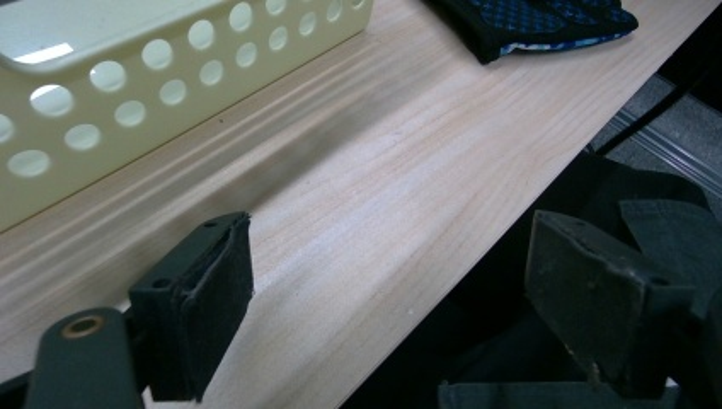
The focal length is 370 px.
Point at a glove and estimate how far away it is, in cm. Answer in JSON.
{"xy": [503, 26], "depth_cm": 18.1}
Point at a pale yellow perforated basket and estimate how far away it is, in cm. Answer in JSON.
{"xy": [121, 70], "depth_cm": 10.2}
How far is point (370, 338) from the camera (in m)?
0.111
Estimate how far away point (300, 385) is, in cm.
10.2
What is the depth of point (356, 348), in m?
0.109
